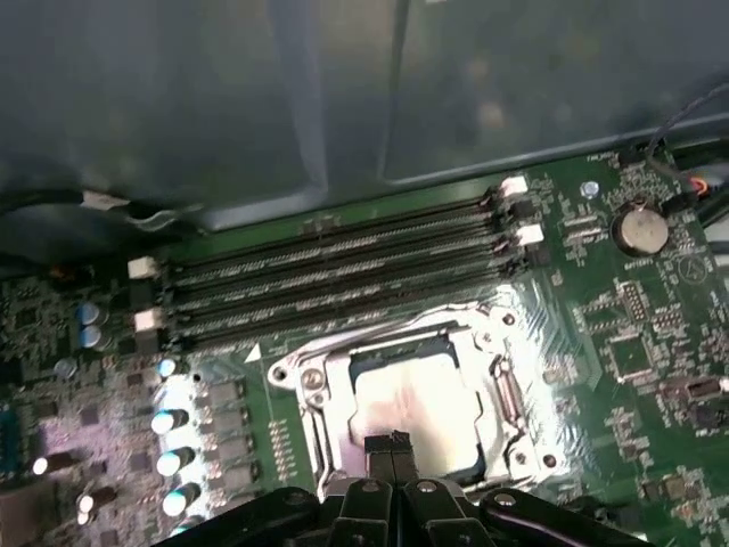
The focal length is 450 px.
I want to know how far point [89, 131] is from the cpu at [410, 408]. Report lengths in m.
0.134 m
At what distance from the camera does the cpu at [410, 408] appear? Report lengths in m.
0.169 m
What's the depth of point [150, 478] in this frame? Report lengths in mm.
169 mm
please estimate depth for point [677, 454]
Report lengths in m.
0.175 m
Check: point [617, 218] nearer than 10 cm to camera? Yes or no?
No
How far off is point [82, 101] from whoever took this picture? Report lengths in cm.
10.4 cm
